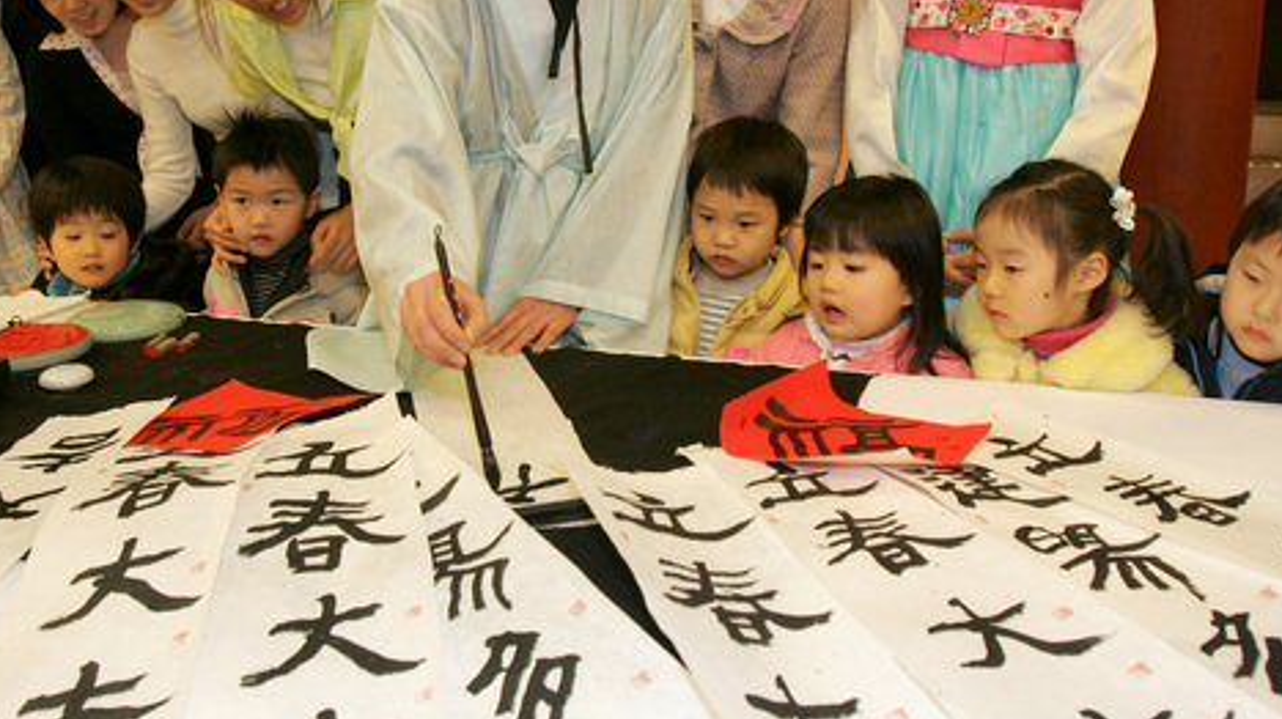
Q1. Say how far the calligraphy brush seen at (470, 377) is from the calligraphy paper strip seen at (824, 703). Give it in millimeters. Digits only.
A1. 538

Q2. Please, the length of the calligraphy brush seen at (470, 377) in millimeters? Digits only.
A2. 252

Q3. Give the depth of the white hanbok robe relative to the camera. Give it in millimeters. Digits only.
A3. 1722

